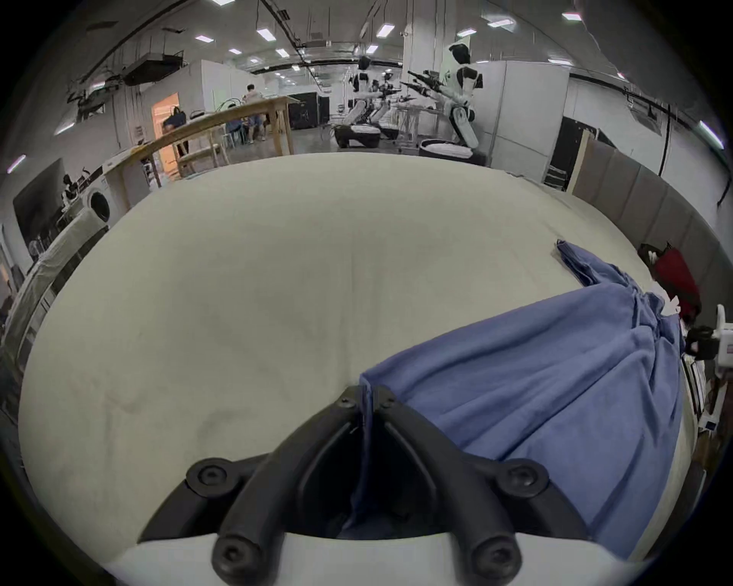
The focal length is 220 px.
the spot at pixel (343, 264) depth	204mm
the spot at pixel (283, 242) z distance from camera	229mm
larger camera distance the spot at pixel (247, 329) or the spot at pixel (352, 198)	The spot at pixel (352, 198)
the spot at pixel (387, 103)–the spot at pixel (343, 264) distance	4693mm
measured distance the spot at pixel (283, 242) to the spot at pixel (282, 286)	74mm
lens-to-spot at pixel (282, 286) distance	181mm
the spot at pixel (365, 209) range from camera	293mm
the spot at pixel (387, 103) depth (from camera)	3114mm
